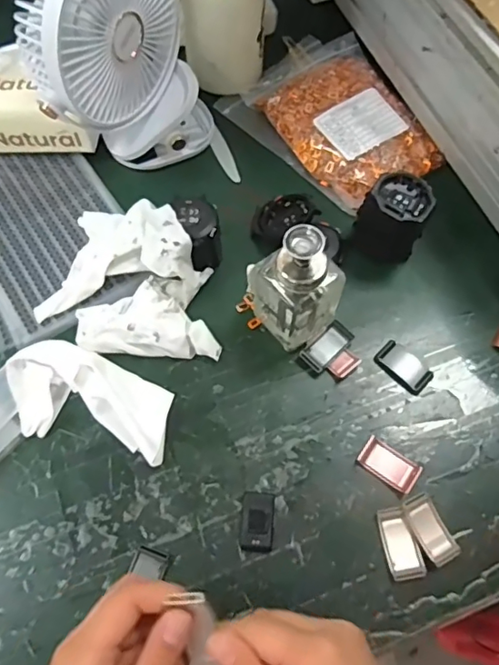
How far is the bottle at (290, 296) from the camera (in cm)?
41.2
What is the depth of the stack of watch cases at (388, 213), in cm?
46.9
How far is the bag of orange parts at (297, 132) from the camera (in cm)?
55.6
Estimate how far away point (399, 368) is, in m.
0.441
